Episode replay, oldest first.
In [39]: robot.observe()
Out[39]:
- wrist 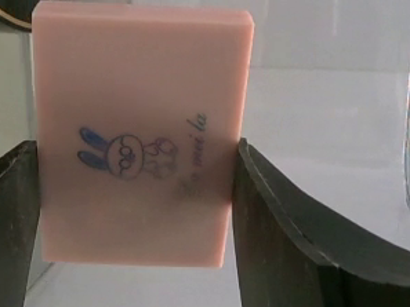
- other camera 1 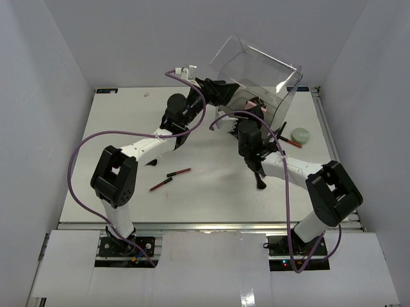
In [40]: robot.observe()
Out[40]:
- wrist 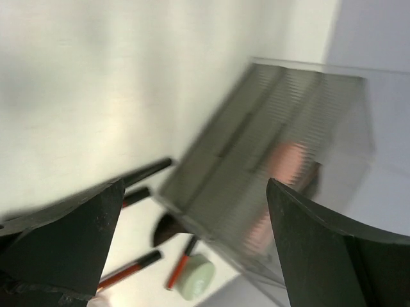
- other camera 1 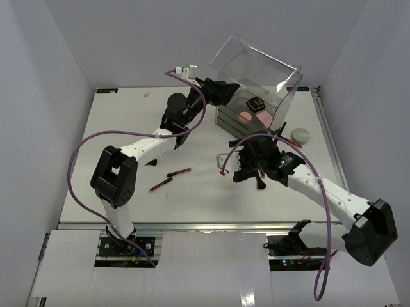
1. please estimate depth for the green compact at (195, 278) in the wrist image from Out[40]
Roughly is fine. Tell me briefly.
About 42 cm.
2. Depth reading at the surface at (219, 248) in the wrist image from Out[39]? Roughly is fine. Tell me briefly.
Estimated at 16 cm.
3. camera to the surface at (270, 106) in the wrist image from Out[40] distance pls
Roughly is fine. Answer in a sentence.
It's about 33 cm away.
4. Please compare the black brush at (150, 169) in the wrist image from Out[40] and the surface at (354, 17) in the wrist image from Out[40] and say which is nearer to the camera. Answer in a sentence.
The black brush at (150, 169) in the wrist image from Out[40] is nearer.
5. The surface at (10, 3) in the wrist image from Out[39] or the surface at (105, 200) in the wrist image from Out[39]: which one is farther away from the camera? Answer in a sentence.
The surface at (10, 3) in the wrist image from Out[39] is further.
